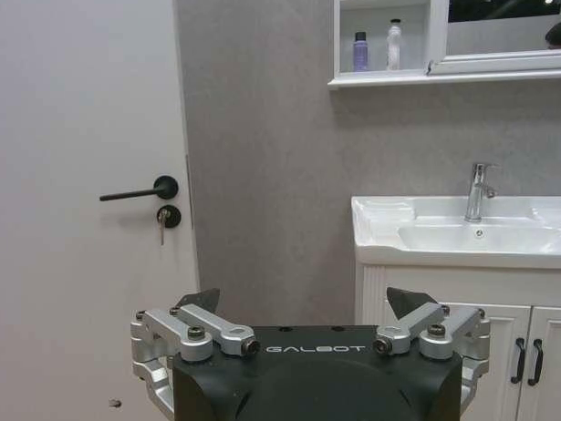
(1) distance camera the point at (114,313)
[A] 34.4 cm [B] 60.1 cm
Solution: [B]
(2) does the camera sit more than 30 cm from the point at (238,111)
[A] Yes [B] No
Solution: [A]
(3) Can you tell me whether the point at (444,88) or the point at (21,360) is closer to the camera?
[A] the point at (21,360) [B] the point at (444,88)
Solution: [A]
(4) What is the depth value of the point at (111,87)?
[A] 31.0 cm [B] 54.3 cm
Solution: [B]
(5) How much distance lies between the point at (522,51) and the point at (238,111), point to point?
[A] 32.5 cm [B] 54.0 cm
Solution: [B]
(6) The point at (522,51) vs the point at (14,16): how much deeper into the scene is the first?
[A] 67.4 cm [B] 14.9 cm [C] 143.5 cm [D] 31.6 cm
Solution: [B]
